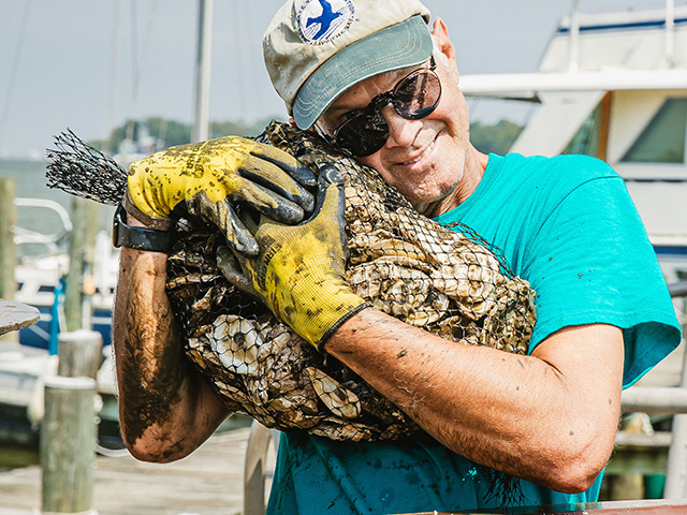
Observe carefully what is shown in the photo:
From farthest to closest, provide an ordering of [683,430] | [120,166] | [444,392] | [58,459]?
[58,459], [683,430], [120,166], [444,392]

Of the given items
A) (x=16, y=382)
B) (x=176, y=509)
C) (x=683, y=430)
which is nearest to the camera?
(x=683, y=430)

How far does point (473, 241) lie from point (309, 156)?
12.3 inches

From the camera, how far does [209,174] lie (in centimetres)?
154

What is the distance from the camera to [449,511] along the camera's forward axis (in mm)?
1576

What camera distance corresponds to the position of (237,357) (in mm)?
1641

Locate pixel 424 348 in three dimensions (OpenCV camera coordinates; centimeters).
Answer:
(12, 13, 146)

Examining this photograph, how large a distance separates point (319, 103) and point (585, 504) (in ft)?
2.61

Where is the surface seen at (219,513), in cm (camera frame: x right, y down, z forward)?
(-90, 187, 741)

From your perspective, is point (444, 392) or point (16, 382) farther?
point (16, 382)

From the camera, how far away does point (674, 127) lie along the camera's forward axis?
9.34 meters

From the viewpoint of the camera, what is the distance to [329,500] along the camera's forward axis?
1.70 metres

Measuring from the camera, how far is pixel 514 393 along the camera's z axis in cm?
144

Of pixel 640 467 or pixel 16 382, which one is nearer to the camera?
pixel 640 467

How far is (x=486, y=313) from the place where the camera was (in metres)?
1.56

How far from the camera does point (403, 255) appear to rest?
62.3 inches

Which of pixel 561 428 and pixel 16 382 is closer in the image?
pixel 561 428

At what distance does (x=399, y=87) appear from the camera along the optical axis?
1.77m

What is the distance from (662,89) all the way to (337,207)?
8.29m

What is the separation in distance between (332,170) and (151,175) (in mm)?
284

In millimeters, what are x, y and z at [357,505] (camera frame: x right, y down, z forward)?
(25, 415, 1678)

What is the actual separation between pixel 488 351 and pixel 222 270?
1.47ft

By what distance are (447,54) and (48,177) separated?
0.78m
